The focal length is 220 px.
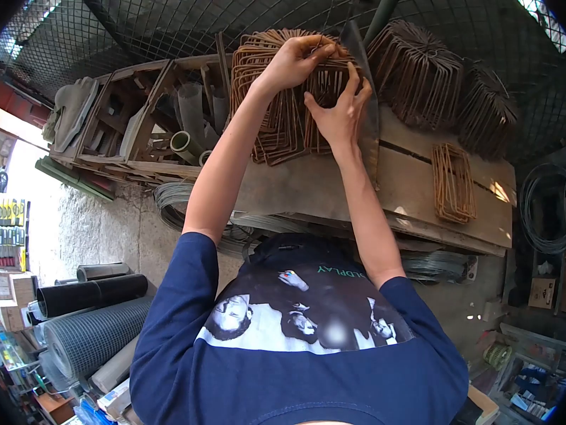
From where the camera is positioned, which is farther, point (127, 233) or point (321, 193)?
point (127, 233)

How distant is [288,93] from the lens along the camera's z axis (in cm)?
37.1

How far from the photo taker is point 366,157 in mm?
476

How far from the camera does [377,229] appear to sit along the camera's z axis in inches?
13.53

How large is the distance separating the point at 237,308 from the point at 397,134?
55.5 centimetres

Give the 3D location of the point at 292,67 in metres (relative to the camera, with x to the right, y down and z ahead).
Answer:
(0.013, -0.201, 0.253)

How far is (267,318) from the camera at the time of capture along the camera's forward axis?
0.743 ft

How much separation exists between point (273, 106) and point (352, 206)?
0.852ft

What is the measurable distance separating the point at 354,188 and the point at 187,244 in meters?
0.27

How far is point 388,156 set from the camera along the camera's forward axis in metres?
0.49

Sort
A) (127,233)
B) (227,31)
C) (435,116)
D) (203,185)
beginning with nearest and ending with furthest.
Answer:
(203,185) < (435,116) < (227,31) < (127,233)

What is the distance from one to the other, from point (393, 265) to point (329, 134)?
0.823 feet

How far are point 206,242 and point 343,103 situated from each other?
295 millimetres

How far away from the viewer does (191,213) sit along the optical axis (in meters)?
0.29

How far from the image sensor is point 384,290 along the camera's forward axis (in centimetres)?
30.1

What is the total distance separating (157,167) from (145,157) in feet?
0.68

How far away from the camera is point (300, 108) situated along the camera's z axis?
0.39m

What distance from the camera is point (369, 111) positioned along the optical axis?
1.583ft

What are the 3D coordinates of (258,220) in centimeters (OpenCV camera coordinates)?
(-9.3, 3.0, 83.0)

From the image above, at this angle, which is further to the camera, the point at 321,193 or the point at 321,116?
the point at 321,193

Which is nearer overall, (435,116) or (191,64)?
(435,116)

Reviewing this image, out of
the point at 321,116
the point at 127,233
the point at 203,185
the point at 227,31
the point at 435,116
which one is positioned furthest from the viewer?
the point at 127,233

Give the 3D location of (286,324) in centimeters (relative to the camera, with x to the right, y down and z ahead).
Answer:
(0.3, 12.3, 21.9)
